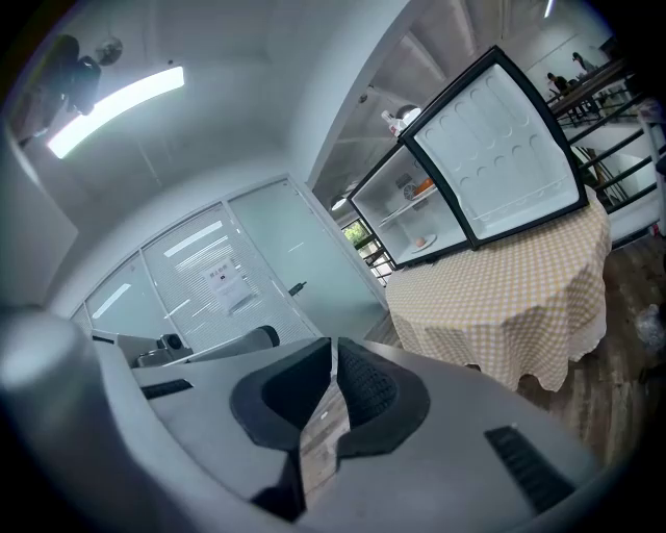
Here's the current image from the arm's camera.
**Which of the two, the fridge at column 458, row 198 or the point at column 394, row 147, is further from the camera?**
point at column 394, row 147

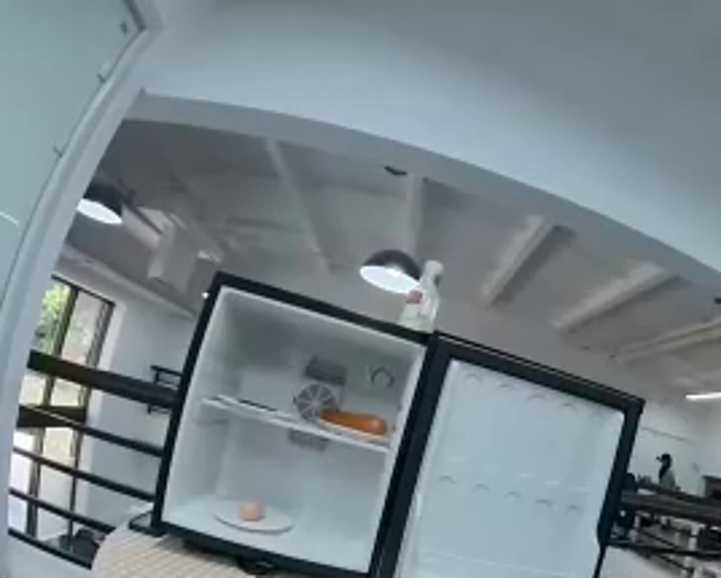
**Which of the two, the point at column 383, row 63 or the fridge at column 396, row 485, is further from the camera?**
point at column 383, row 63

